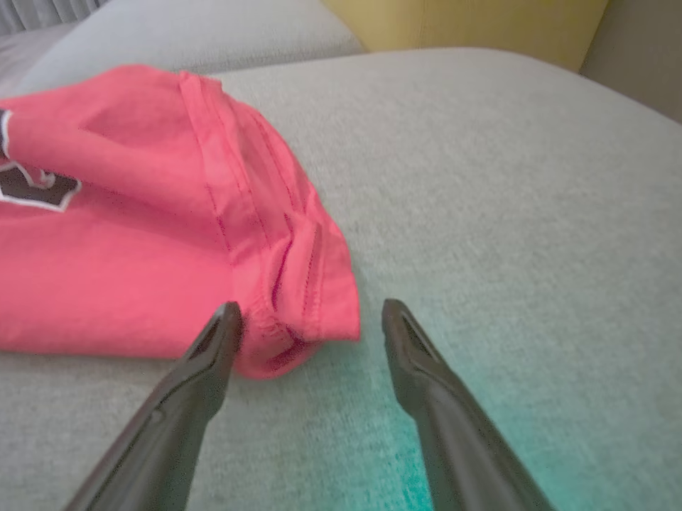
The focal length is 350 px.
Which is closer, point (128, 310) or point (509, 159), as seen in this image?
point (128, 310)

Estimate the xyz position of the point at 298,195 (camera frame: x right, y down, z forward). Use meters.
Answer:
(-0.019, -0.026, 0.157)

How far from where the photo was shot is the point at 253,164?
0.153 metres

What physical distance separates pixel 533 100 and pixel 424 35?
0.988 feet

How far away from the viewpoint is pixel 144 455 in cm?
5.8

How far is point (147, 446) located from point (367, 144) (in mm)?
189

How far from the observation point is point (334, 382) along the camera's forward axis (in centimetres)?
11.5

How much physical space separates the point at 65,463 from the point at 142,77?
0.196 metres

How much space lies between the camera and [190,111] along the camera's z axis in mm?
184

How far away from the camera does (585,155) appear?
0.702ft

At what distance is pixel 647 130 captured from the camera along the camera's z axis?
250 millimetres

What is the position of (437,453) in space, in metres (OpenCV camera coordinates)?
(0.019, 0.039, 0.067)

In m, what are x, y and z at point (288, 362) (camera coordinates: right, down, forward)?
(-0.017, 0.034, 0.109)

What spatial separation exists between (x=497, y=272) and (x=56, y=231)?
0.186 metres

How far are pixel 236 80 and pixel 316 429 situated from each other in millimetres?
297

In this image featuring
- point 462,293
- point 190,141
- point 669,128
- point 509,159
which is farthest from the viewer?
point 669,128

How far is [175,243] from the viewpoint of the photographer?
5.52 inches

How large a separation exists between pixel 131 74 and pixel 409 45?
439mm

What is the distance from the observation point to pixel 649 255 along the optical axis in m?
0.155

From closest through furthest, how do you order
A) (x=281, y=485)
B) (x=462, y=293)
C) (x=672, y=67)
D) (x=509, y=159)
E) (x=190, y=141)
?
1. (x=281, y=485)
2. (x=462, y=293)
3. (x=190, y=141)
4. (x=509, y=159)
5. (x=672, y=67)

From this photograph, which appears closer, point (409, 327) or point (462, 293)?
point (409, 327)

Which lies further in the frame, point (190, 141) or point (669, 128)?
point (669, 128)

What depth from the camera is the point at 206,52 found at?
0.505m
